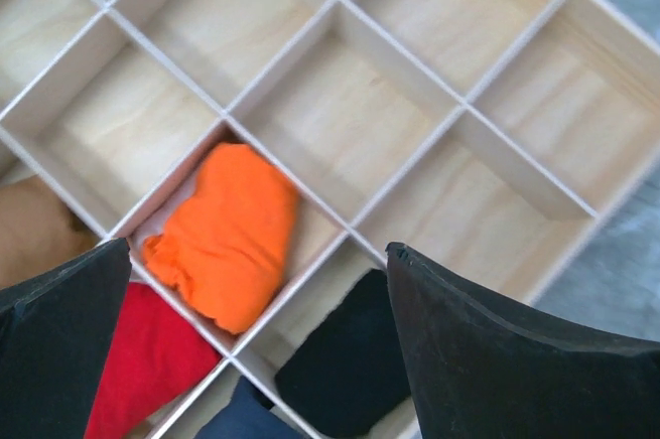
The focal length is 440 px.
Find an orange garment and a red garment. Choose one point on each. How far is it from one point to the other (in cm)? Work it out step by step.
Orange garment: at (215, 257), depth ≈ 28.0 cm
Red garment: at (161, 357), depth ≈ 26.9 cm
Difference across the image ≈ 6.8 cm
Depth difference = 28.0 - 26.9 = 1.1 cm
Straight-line distance = sqrt(difference across the image^2 + depth difference^2) = sqrt(6.8^2 + 1.1^2) = 6.9 cm
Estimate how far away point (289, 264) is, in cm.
31.7
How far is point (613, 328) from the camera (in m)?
0.31
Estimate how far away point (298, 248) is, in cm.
31.9
